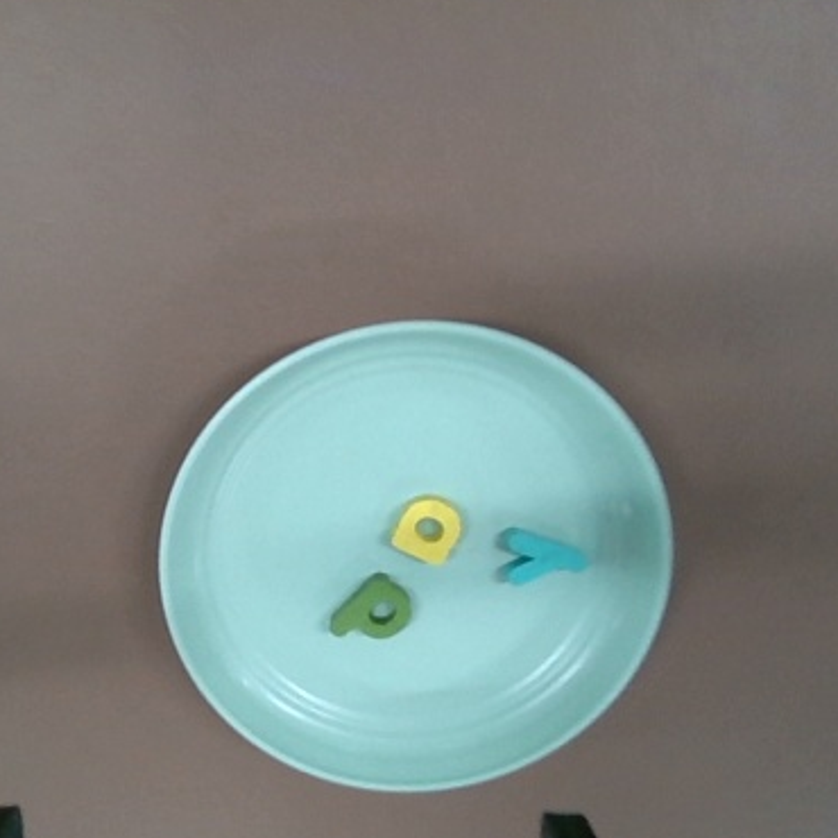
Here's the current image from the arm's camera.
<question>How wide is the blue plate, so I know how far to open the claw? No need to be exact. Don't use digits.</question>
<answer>Twenty centimetres.</answer>
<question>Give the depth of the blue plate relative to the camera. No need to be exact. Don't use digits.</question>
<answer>Thirty-four centimetres.</answer>
